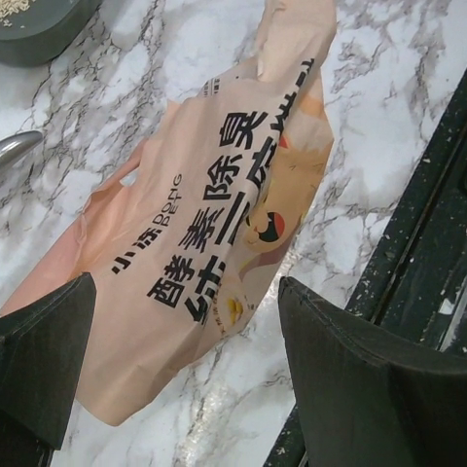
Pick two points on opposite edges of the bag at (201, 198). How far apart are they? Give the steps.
True size ≈ 12.6 cm
Edges: (139, 146), (278, 264)
Size in the image = √((278 - 139)² + (264 - 146)²) = 182 px
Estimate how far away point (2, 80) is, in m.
0.34
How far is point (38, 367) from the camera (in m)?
0.10
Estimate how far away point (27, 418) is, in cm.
9.4
